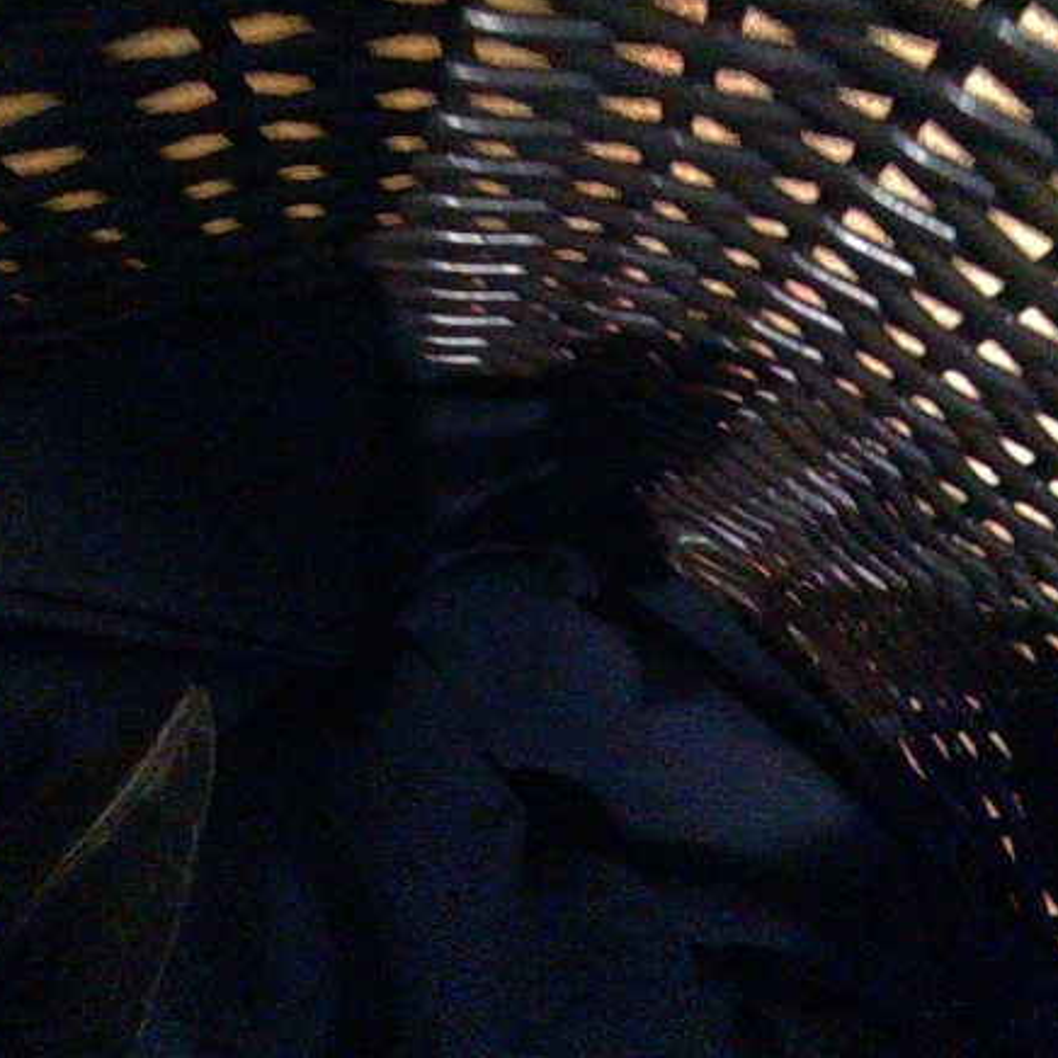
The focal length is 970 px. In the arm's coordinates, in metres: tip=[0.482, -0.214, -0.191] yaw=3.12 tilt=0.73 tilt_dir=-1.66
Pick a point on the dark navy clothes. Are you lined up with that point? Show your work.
Dark navy clothes: pixel (535, 719)
Spot straight below the gripper: (519, 695)
Error right in the picture ~ 0.003 m
Error up in the picture ~ -0.005 m
Picture right, in the arm's axes = (cos(yaw), sin(yaw)) = (cos(3.12), sin(3.12)) = (-1.000, 0.022)
Picture up, in the arm's axes = (-sin(yaw), cos(yaw)) = (-0.022, -1.000)
Move = error right * picture right + error up * picture up = 0.003 * (-1.000, 0.022) + (-0.005) * (-0.022, -1.000) = (-0.003, 0.005) m
Target = tip + move = (0.482, -0.214) + (-0.003, 0.005) = (0.479, -0.209) m
Distance to move = sqrt((-0.003)**2 + 0.005**2) = 0.006 m
Lined up (within 0.02 m)? 0.006 < 0.02, so yes
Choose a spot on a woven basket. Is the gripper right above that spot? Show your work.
Woven basket: pixel (823, 209)
Spot straight below the gripper: (519, 695)
Error right in the picture ~ 0.035 m
Error up in the picture ~ 0.066 m
Picture right, in the arm's axes = (cos(yaw), sin(yaw)) = (cos(3.12), sin(3.12)) = (-1.000, 0.022)
Picture up, in the arm's axes = (-sin(yaw), cos(yaw)) = (-0.022, -1.000)
Move = error right * picture right + error up * picture up = 0.035 * (-1.000, 0.022) + 0.066 * (-0.022, -1.000) = (-0.036, -0.065) m
Target = tip + move = (0.482, -0.214) + (-0.036, -0.065) = (0.446, -0.279) m
Distance to move = sqrt((-0.036)**2 + (-0.065)**2) = 0.074 m
Lined up (within 0.02 m)? 0.074 >= 0.02, so no
